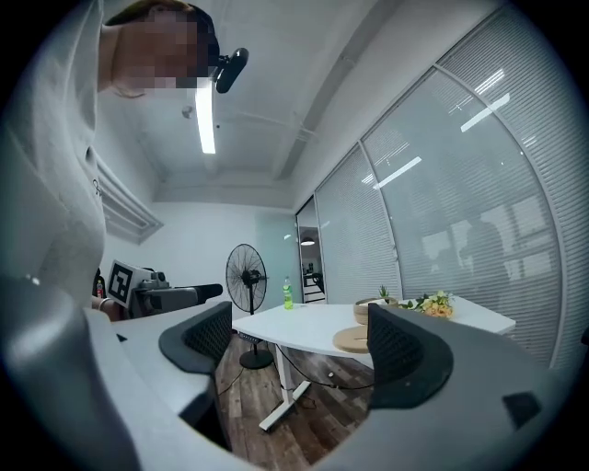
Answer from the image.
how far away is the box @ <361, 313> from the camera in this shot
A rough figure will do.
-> 2ft.
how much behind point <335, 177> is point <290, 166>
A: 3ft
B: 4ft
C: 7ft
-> B
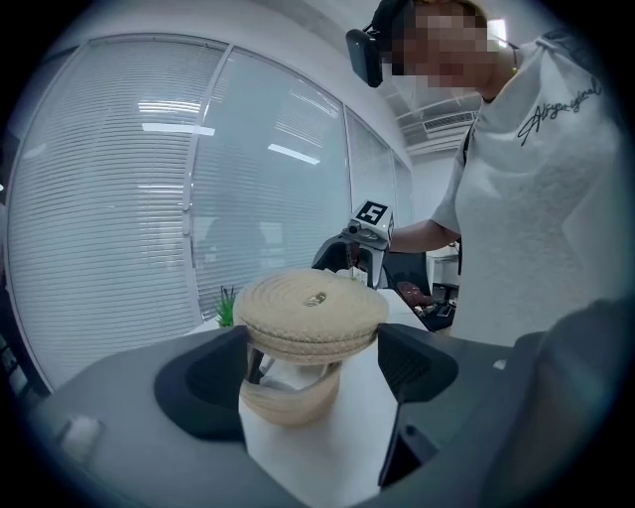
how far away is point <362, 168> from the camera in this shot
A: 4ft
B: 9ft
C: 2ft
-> A
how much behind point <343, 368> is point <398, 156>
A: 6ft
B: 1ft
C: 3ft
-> A
